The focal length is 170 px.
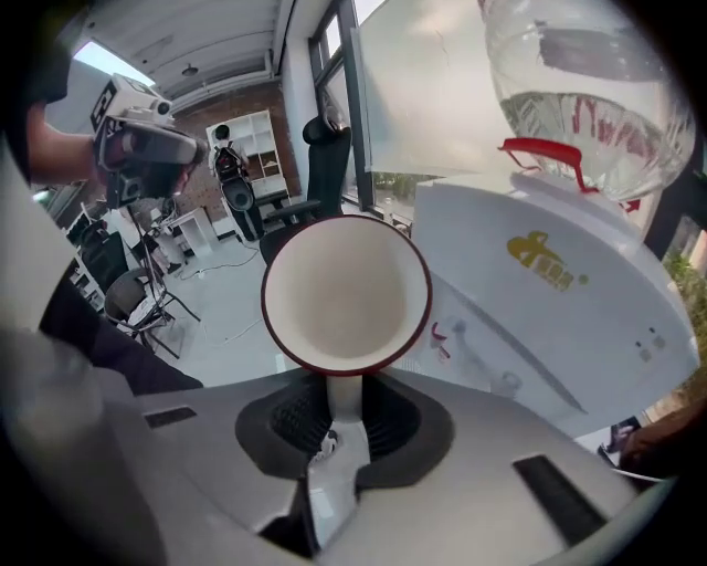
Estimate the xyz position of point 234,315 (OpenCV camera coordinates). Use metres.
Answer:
(-0.968, 0.286, 1.178)

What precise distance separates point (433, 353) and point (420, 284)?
0.936 ft

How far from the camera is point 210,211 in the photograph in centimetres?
229.1

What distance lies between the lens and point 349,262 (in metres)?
0.100

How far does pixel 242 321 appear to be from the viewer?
112.5 cm

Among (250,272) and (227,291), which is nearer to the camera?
(227,291)

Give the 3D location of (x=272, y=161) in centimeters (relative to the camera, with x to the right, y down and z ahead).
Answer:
(-134.3, -195.5, 225.5)

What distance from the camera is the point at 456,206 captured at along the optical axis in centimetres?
13.4

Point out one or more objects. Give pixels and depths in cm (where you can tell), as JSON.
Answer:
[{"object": "upturned water bottle", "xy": [586, 101]}, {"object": "water dispenser", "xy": [530, 300]}, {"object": "cup", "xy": [345, 293], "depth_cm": 9.7}]

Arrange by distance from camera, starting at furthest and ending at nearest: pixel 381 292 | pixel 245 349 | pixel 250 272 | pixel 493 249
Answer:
pixel 250 272 → pixel 245 349 → pixel 493 249 → pixel 381 292

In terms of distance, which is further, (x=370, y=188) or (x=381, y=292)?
(x=370, y=188)

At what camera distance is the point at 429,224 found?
0.586 feet

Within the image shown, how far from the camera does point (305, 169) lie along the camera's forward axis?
2.099 meters

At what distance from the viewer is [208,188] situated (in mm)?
2054

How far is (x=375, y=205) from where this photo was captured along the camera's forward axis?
4.859ft

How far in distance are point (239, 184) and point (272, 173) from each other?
937mm

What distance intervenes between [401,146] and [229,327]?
1773 millimetres

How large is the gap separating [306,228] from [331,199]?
89.8cm
